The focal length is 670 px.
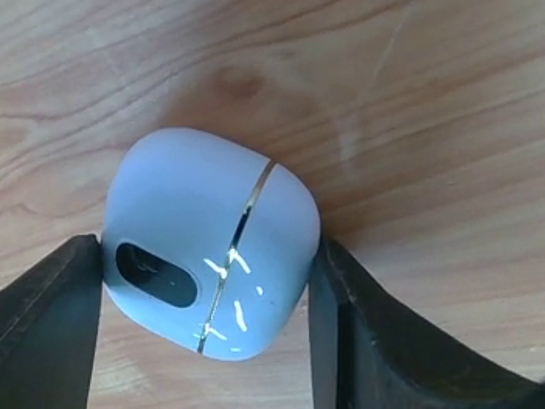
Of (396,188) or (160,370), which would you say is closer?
(396,188)

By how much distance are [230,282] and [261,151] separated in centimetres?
2.9

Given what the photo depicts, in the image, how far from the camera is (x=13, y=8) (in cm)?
13.3

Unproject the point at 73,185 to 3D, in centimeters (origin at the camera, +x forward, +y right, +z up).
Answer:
(16.1, -4.9, 0.5)

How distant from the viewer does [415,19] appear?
11.4 centimetres

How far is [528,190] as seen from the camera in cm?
12.9

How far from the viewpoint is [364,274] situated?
0.119 m

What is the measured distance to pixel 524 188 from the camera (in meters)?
0.130

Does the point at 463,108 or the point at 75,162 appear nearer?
the point at 463,108

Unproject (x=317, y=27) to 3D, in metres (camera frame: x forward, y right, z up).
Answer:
(0.119, 0.008, 0.032)

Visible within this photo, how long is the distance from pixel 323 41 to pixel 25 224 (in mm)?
100

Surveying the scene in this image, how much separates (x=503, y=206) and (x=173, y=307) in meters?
0.068

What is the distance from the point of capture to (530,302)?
14.6cm

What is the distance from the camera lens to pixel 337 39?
0.120 meters

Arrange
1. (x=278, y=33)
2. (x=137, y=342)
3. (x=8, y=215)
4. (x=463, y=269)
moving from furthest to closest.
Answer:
(x=137, y=342) → (x=8, y=215) → (x=463, y=269) → (x=278, y=33)

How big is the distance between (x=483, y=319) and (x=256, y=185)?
0.204ft

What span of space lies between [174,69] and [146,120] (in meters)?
0.015

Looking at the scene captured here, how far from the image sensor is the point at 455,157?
0.424 feet

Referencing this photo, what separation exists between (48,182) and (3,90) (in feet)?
0.086

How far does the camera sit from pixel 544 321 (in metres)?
0.149

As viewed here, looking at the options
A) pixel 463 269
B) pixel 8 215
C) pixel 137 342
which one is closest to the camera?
pixel 463 269

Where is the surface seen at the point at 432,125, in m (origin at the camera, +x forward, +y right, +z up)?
(0.126, 0.029, 0.015)
